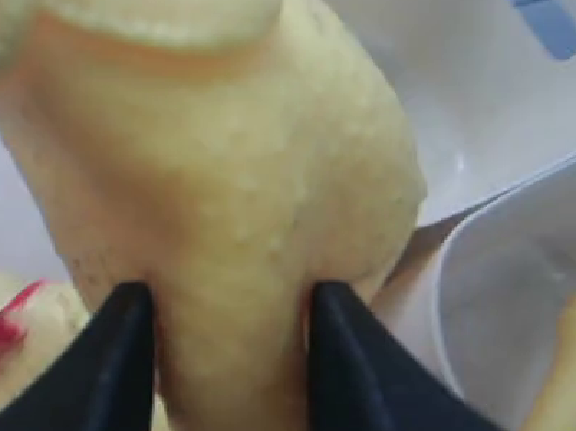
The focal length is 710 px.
The spot at [229, 98] is how far from the camera? Reply in plain English.
Answer:
The spot at [229, 98] sits 10.0 cm from the camera.
Work out how far the spot at [114, 209] is from the camera's viewpoint. Reply in plain English.
Answer:
Looking through the camera, the spot at [114, 209] is about 10.5 cm away.
depth of the spot at [240, 361]
Reply in plain English.
Answer:
The distance between the lens and the spot at [240, 361] is 11.0 cm.
Between the spot at [361, 175] and the spot at [556, 211], what's the distance? Reply in plain English.
Answer:
distance from the spot at [361, 175] to the spot at [556, 211] is roughly 31.0 cm
For the spot at [361, 175] and the spot at [141, 65], how much farther from the camera is the first? Reply in plain English.
Answer:
The distance from the camera to the spot at [361, 175] minus the distance to the spot at [141, 65] comes out to 2.6 cm.
